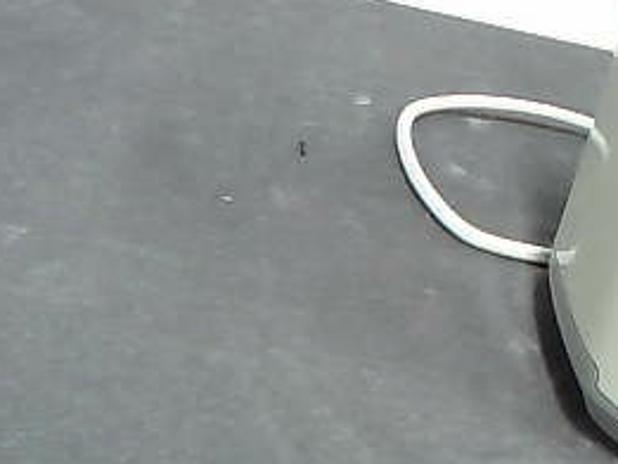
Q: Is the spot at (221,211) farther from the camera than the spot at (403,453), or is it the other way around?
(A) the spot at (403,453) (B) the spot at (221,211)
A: (B)
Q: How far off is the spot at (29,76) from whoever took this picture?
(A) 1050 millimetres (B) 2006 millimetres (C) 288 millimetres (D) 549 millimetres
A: (D)
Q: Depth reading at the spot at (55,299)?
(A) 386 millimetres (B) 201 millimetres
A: (A)
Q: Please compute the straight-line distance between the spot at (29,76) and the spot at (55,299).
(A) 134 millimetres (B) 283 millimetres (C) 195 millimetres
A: (C)
